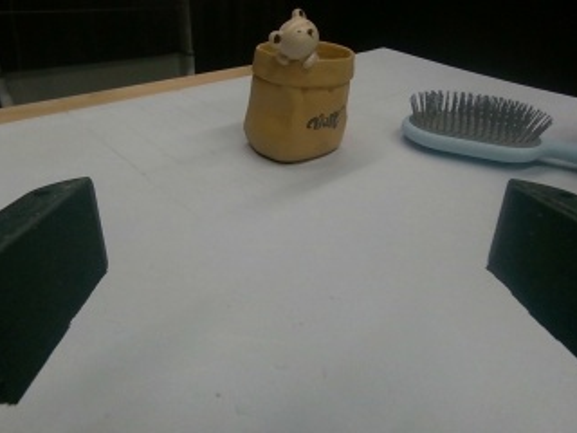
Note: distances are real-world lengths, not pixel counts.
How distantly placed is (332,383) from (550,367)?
3.84 inches

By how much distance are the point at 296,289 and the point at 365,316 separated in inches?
1.41

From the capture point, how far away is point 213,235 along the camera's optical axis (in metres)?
0.227

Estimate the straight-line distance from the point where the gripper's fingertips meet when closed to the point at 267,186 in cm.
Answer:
17.2

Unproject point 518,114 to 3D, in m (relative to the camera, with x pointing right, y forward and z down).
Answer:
(0.211, 0.364, -0.094)

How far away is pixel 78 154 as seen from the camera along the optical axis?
29.6 centimetres

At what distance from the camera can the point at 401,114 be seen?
1.385 ft

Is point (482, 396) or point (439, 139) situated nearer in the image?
point (482, 396)

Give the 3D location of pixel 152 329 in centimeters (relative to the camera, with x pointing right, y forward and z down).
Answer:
(-6.0, 17.0, 5.0)

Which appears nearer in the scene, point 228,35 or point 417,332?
point 417,332

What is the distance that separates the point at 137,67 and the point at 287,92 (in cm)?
163.7

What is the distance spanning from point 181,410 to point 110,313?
6.0 centimetres

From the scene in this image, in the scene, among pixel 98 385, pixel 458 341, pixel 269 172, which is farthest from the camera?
pixel 269 172

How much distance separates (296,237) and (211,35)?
216.2cm

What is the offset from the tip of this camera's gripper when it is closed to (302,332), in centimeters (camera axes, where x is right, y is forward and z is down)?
(0.4, 6.8, 5.7)

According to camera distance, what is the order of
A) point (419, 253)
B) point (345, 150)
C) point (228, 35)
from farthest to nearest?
1. point (228, 35)
2. point (345, 150)
3. point (419, 253)

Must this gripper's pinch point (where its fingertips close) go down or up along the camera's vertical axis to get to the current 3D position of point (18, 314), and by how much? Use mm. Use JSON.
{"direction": "down", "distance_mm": 20}

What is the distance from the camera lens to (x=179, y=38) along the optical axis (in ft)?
5.618

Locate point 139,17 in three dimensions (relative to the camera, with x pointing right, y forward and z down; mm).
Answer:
(-616, 1596, -825)

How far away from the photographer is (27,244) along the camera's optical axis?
0.202ft

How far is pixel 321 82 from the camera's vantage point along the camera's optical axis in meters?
0.279

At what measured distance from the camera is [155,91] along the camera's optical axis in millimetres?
431

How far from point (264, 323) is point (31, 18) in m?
1.677

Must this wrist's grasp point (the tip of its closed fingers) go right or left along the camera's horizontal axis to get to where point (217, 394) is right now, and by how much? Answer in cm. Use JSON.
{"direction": "left", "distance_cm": 2.9}

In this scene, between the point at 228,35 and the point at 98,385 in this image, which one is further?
the point at 228,35

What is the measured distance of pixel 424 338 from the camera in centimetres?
17.9

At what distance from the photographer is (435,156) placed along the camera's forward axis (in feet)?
1.118
